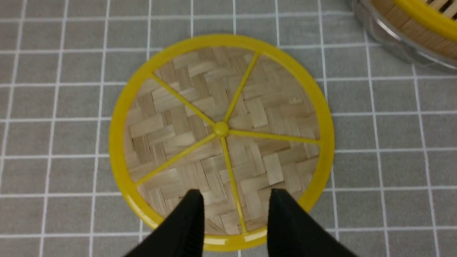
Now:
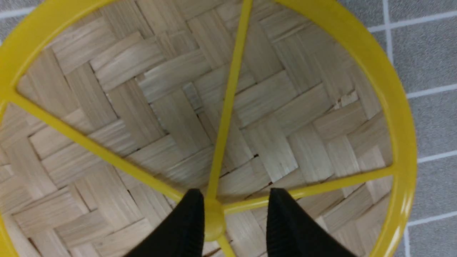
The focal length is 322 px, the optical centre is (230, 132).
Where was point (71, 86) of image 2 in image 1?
[176, 71]
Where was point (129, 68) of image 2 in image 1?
[201, 70]
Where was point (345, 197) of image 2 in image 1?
[291, 147]
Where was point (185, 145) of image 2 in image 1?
[217, 105]
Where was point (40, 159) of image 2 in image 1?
[153, 100]
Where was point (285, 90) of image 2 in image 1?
[267, 90]
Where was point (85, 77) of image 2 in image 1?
[183, 69]
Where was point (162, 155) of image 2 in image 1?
[206, 107]
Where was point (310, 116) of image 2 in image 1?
[277, 103]
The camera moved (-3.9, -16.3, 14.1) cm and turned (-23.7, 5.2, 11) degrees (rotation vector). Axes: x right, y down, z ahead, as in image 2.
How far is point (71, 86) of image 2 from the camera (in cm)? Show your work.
Same point in image 1: (176, 71)
Lens distortion: small
Without the rotation = (176, 71) rotated by (23.7, -5.2, -11) degrees = (105, -73)
Disparity in y = -73 - 86 = -159 px
Pixels from centre = -73 - 132 = -205 px
Depth = (focal length * move down - pixels from centre * move ahead) / disparity = (322 * (-16.3) - (-205) * 14.1) / (-159) = (-5248.6 - (-2890.5)) / (-159) = -2358.1 / (-159) = 14.8 cm
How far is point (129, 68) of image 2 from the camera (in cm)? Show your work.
Same point in image 1: (201, 70)
Lens distortion: small
Without the rotation = (201, 70) rotated by (23.7, -5.2, -11) degrees = (134, -80)
Disparity in y = -80 - 68 = -148 px
Pixels from centre = -80 - 132 = -212 px
Depth = (focal length * move down - pixels from centre * move ahead) / disparity = (322 * (-16.3) - (-212) * 14.1) / (-148) = (-5248.6 - (-2989.2)) / (-148) = -2259.4 / (-148) = 15.3 cm
